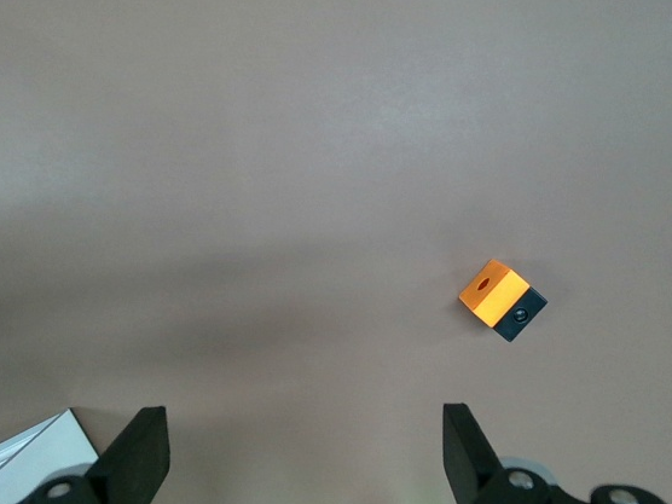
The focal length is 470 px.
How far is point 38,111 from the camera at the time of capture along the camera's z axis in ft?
2.01

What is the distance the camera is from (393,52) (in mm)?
598

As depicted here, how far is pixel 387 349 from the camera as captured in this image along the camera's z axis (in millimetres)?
670

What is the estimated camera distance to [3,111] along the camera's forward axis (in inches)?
24.09

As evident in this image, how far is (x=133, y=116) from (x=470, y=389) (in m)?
0.60

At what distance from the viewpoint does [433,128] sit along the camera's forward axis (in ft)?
2.02

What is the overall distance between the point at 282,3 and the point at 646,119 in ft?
1.65

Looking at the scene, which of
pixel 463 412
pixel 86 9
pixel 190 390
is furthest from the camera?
pixel 190 390

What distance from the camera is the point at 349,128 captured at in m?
0.61

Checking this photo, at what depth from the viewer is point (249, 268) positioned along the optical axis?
649 mm

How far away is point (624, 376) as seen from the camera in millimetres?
676

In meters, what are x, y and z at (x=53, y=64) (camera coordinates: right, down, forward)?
(-0.369, -0.245, 0.601)

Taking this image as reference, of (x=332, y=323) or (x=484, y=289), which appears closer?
(x=484, y=289)

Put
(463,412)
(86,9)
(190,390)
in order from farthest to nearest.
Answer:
(190,390), (86,9), (463,412)

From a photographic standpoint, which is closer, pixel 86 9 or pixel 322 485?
pixel 86 9

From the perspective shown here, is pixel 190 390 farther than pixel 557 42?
Yes

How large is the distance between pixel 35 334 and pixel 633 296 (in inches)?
33.44

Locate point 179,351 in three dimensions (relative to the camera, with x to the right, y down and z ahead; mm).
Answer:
(-223, 141, 669)

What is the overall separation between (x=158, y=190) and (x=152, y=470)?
540 mm

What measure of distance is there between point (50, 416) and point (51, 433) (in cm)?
7.3

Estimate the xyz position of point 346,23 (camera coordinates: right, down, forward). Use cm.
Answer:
(1.3, -29.4, 59.2)

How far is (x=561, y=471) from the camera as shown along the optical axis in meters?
0.70

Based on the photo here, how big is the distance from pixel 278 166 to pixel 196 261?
0.17m
